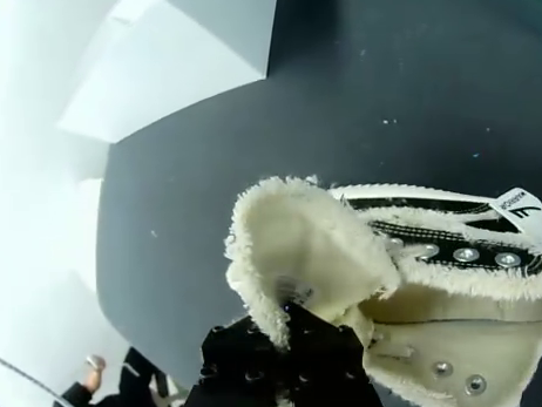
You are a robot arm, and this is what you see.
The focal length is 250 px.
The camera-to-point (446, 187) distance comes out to 14 centimeters.
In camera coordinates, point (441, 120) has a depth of 14 centimeters.
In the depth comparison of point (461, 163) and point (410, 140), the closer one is point (461, 163).
